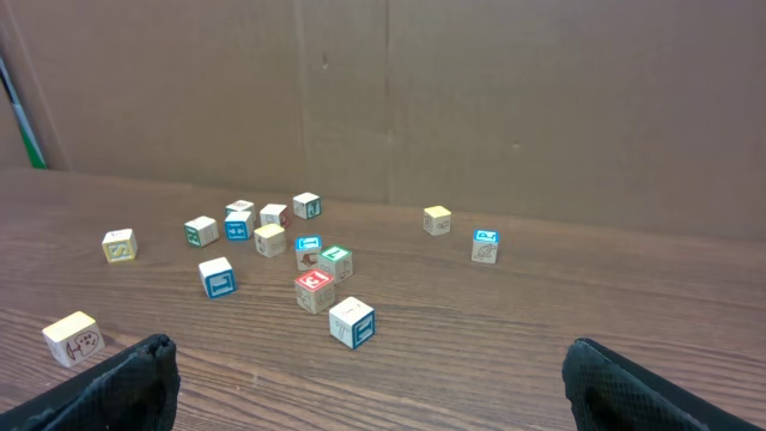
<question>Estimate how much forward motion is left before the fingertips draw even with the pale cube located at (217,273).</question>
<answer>Around 280 mm forward.</answer>
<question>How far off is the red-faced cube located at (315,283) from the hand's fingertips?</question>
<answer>Roughly 312 mm.</answer>
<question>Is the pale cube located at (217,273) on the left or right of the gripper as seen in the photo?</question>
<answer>Left.</answer>
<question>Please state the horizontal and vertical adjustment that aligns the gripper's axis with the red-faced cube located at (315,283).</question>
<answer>Move the gripper 68 mm left and 158 mm down.</answer>
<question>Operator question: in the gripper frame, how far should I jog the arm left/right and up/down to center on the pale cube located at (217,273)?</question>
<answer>To center the pale cube located at (217,273) on the tool axis, the gripper moves 177 mm left and 161 mm down.</answer>
